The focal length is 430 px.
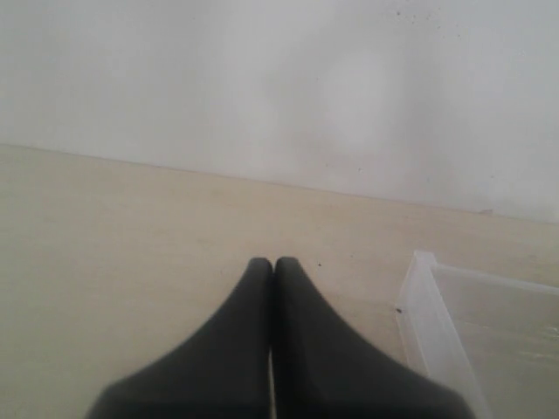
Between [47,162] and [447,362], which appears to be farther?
[47,162]

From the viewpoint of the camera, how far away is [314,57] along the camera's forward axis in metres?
0.52

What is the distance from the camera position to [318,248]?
46.0cm

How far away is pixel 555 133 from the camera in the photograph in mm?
542

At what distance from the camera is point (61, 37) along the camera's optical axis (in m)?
0.53

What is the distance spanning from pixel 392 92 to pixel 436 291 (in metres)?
0.27

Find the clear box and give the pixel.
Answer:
(428, 297)

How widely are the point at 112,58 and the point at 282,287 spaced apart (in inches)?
20.42

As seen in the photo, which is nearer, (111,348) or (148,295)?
(111,348)

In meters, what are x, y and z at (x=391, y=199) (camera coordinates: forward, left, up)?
(0.599, -0.158, -0.013)

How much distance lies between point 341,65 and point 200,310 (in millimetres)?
331

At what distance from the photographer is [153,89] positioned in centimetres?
55.0

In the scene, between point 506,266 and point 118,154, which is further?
point 118,154

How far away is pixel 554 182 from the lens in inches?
22.52

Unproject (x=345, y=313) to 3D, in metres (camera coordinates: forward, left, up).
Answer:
(0.369, -0.058, -0.106)

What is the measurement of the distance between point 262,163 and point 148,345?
1.046 feet

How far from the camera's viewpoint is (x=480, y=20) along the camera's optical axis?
1.604ft

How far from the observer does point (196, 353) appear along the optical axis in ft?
0.23
